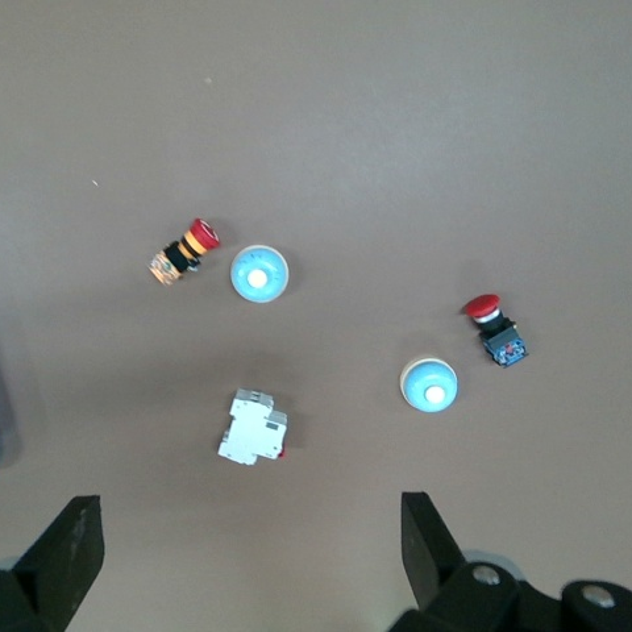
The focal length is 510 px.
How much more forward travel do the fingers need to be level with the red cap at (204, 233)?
It's 394 mm.
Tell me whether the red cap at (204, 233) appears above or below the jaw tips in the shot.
In the shot, the red cap at (204, 233) is above the jaw tips.
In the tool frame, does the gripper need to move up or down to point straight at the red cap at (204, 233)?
You'd move up.
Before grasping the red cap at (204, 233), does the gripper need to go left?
yes
